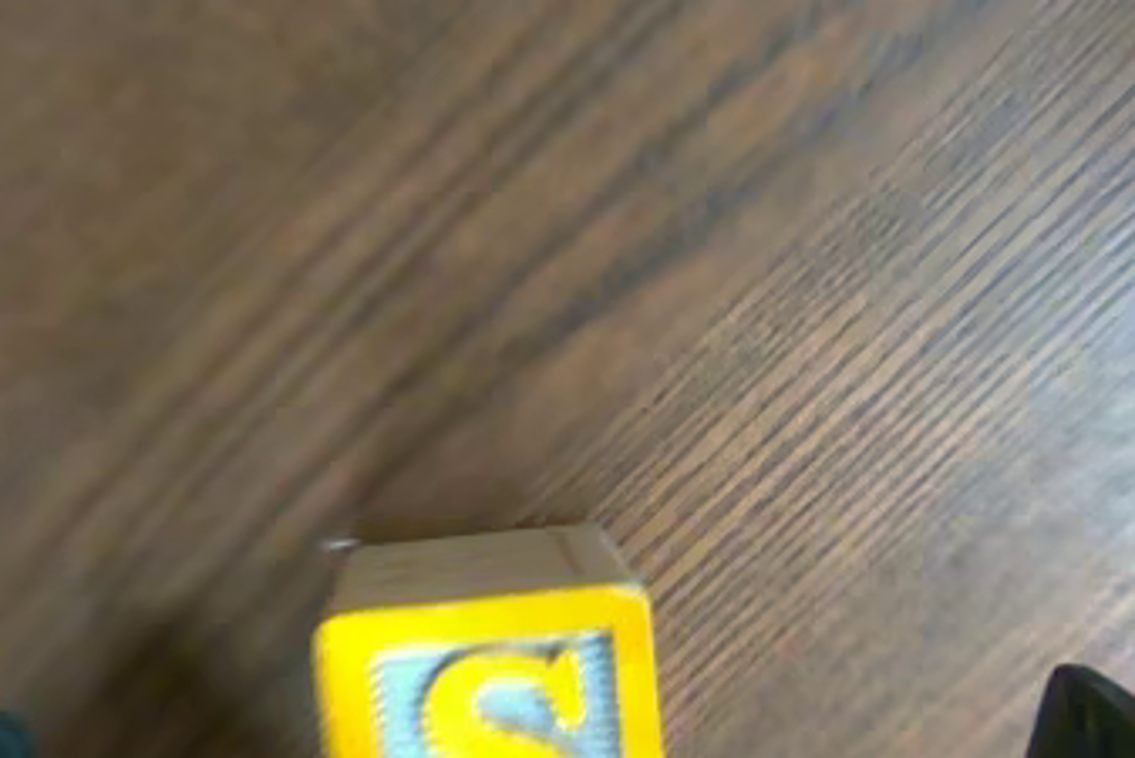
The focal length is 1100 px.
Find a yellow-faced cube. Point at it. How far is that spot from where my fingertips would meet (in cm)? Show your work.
Where the fingertips would meet: pixel (482, 756), depth: about 9.5 cm
Yellow-faced cube: pixel (486, 648), depth: about 9.9 cm
Forward = object depth - fingertip depth = 9.9 - 9.5 = 0.4 cm
Right of the fingertips: about 0.0 cm
Down from the fingertips: about -0.8 cm
Total distance = sqrt(forward^2 + right^2 + down^2) = sqrt(0.4^2 + 0.0^2 + (-0.8)^2) = 0.9 cm
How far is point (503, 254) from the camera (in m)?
0.129
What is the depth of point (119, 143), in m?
0.128
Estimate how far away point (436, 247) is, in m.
0.129
